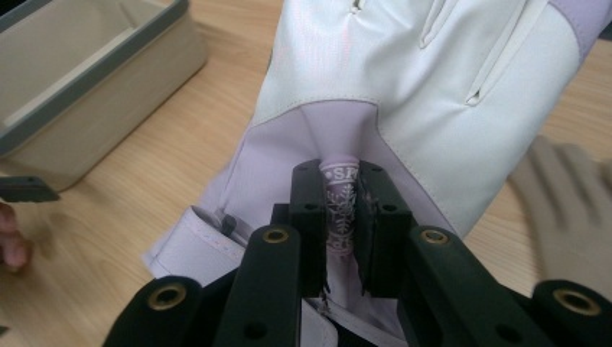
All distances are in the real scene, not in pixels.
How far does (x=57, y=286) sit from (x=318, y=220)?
31.6 cm

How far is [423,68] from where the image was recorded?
0.112 metres

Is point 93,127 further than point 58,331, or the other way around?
point 93,127

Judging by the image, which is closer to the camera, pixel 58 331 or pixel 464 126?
pixel 464 126

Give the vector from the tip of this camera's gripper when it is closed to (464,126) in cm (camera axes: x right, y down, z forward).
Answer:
(5.0, -2.4, 0.3)

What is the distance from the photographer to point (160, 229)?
293mm

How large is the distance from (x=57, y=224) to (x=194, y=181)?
143 millimetres

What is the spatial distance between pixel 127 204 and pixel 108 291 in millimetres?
83

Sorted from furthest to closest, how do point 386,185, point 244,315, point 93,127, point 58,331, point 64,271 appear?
point 93,127, point 64,271, point 58,331, point 386,185, point 244,315

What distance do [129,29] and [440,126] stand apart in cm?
51.6

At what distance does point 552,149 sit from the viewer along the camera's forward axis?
267 millimetres

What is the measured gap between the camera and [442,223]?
0.132m

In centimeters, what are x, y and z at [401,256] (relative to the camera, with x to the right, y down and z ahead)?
(2.4, 2.0, 7.7)

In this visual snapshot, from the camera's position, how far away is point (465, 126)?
0.115 metres

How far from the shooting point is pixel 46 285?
0.917 feet

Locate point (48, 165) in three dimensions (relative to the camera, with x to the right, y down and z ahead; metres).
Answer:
(-0.247, -0.007, 0.299)

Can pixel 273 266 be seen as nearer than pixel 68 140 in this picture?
Yes

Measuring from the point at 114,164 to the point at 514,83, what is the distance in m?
0.366

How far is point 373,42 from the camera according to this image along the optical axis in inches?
3.95

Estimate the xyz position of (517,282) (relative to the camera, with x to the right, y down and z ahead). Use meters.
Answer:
(0.156, 0.081, 0.229)

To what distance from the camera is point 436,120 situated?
11.4 cm

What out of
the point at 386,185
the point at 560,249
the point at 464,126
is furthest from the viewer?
the point at 560,249

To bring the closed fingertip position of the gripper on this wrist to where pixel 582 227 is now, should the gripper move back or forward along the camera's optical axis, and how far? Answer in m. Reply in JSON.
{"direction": "forward", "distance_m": 0.115}

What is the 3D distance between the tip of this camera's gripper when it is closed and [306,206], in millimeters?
35

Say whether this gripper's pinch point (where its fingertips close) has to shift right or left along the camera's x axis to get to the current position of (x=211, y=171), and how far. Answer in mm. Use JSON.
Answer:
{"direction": "left", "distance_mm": 104}

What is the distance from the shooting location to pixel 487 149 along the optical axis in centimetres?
11.8

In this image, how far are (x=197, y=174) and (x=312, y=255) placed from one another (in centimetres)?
26.8
